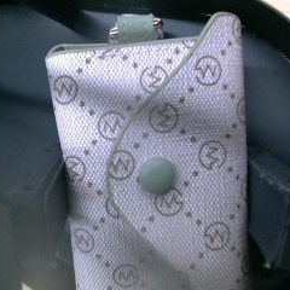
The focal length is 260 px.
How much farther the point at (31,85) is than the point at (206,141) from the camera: 8.4 centimeters.
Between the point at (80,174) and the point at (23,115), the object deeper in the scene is the point at (23,115).
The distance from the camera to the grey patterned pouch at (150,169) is 7.6 centimeters.
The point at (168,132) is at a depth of 7.6 centimeters.
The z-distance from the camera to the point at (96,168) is 7.8 centimeters.
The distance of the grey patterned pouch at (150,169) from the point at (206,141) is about 1.8 centimeters.
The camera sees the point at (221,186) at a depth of 8.0 centimeters.
